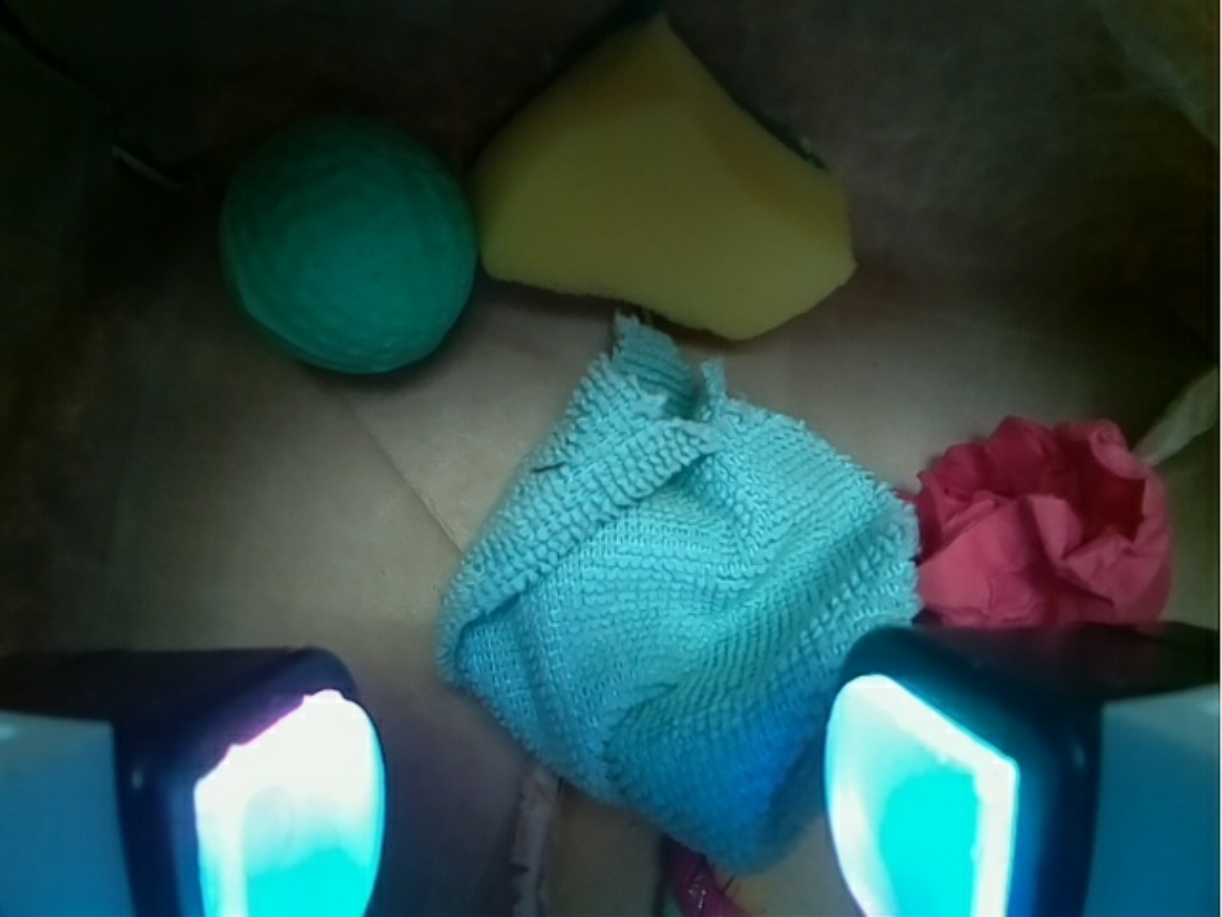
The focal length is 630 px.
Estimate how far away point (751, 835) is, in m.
0.078
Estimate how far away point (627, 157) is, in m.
0.100
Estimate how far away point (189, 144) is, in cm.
10.6
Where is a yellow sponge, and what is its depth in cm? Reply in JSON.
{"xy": [659, 190], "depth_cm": 10.4}
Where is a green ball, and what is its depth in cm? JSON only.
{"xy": [346, 245], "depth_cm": 9.4}
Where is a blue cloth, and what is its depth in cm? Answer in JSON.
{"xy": [678, 600], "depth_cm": 9.9}
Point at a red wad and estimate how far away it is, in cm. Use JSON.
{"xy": [1047, 526], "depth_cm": 8.5}
